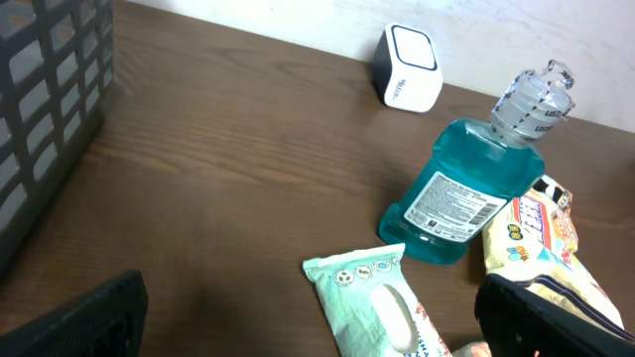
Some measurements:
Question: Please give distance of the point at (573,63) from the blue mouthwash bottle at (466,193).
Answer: Roughly 23.7 in

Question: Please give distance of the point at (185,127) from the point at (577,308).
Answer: Roughly 15.5 in

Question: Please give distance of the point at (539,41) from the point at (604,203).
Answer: Roughly 12.3 in

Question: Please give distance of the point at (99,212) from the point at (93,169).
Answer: Roughly 1.8 in

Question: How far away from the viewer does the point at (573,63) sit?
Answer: Roughly 24.7 in

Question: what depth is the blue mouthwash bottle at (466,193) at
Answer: Roughly 9.3 in

